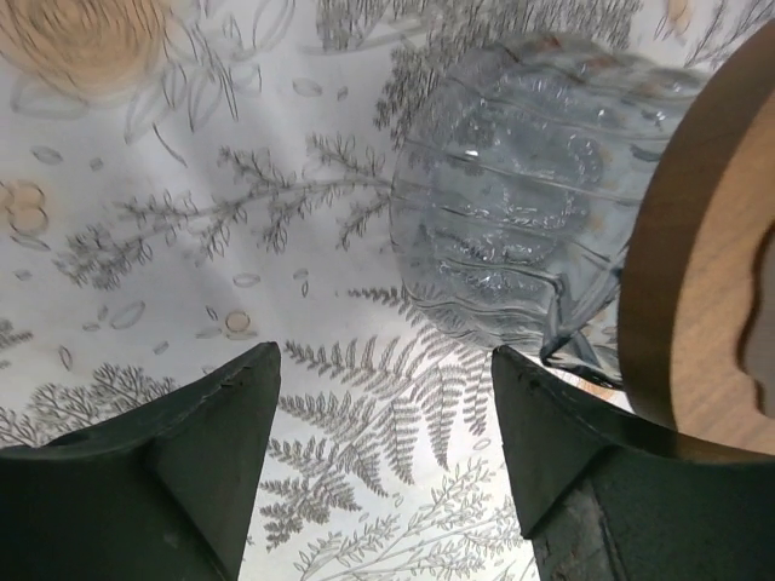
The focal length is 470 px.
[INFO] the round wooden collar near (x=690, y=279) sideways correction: right by 5cm
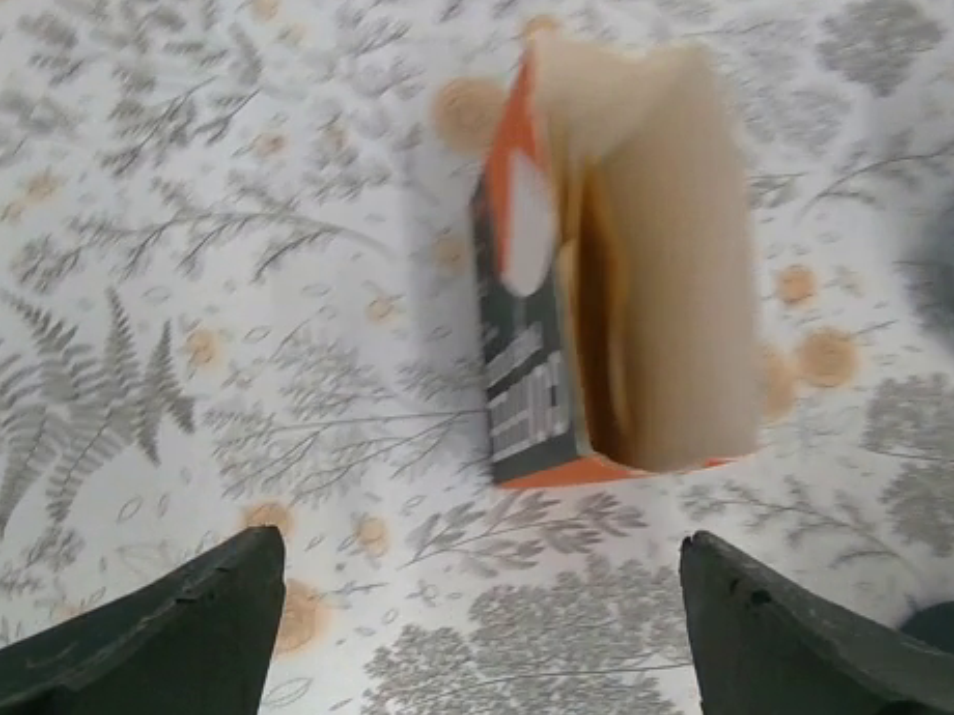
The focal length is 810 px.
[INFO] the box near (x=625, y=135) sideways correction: right by 5cm
